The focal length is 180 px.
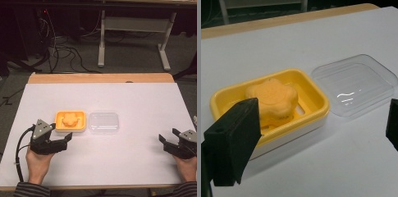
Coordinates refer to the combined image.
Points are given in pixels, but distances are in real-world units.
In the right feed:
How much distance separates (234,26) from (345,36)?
0.277 m

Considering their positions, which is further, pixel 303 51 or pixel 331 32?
pixel 331 32

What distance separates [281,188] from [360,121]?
13.5 cm

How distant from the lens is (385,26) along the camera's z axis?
47.0 cm

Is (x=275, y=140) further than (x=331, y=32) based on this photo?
No

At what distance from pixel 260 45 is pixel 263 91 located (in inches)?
7.37

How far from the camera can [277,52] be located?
35.1 cm

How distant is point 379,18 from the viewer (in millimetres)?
506

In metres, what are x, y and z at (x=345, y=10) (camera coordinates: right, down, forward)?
(0.151, -0.287, 0.571)

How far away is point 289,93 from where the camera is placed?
0.212 m

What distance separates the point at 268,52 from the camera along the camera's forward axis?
350mm

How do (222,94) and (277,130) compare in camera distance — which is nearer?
(277,130)

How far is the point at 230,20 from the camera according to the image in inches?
67.12

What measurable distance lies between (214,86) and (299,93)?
13.1cm

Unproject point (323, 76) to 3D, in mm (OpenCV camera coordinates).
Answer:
(42, -38, 308)

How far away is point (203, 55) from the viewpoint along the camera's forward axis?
0.330 metres

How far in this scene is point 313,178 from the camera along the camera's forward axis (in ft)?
0.624
